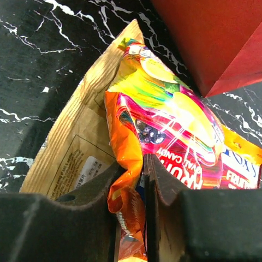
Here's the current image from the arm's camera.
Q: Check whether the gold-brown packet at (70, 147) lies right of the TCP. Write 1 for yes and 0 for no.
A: 0
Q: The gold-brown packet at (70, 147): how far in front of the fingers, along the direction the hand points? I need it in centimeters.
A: 1.4
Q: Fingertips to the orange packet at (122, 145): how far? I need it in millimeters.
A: 24
